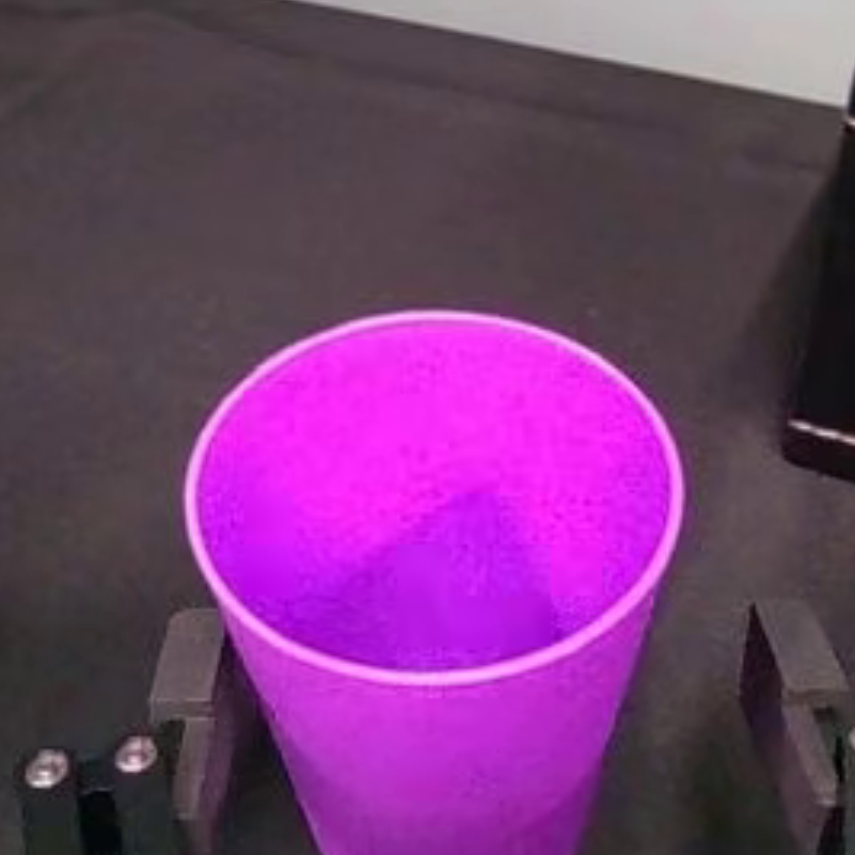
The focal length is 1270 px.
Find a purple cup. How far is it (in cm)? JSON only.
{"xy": [437, 494], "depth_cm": 20.4}
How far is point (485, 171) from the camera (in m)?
0.36
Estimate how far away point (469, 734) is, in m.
0.15
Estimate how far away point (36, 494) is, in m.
0.27
